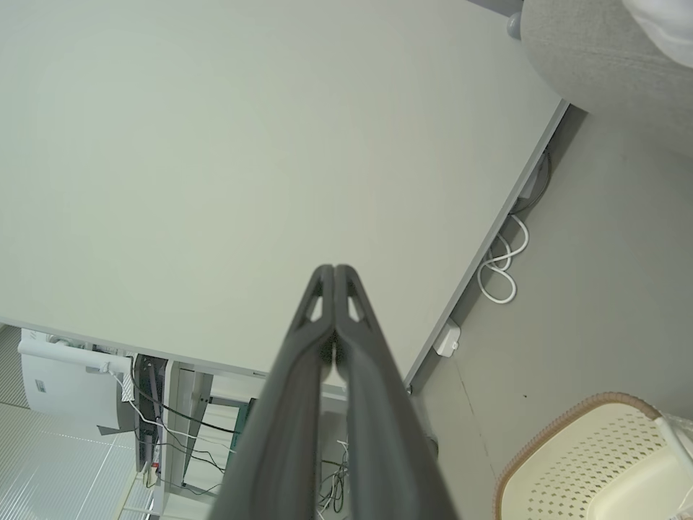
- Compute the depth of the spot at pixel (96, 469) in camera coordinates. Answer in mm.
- approximately 2444 millimeters
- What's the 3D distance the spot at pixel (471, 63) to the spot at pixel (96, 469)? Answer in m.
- approximately 3.309 meters
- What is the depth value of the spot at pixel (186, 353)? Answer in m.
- approximately 0.949 meters
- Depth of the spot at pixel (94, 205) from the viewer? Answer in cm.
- approximately 72.0 centimeters
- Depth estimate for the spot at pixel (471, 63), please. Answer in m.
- approximately 0.630 meters
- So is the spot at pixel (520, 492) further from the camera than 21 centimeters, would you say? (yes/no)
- yes
